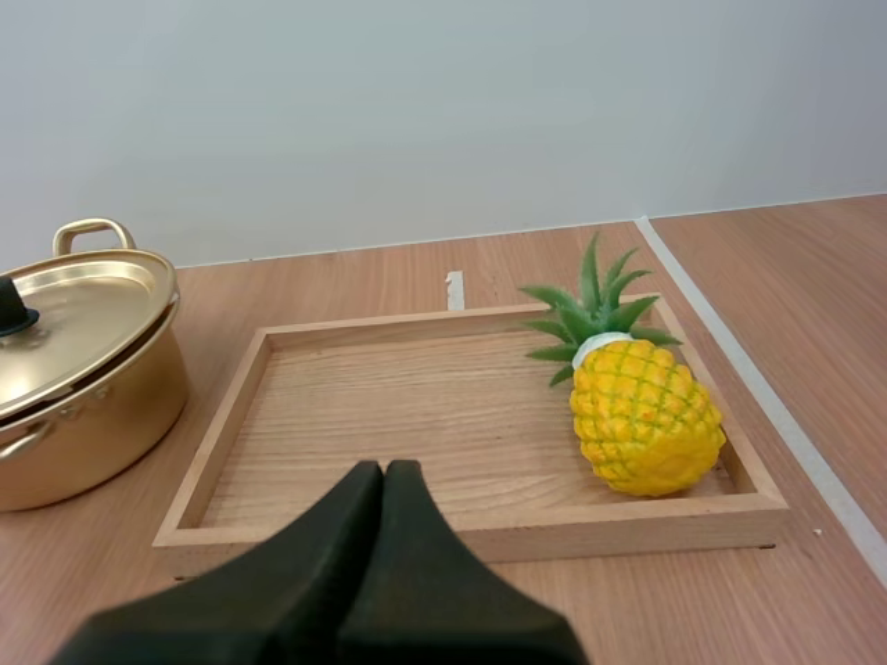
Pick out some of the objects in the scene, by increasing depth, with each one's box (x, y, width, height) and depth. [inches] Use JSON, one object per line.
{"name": "yellow toy pineapple", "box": [521, 234, 204, 262], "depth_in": 8.0}
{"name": "gold metal pot", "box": [0, 220, 188, 290], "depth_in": 10.0}
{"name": "wooden tray", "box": [154, 305, 633, 273], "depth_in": 12.0}

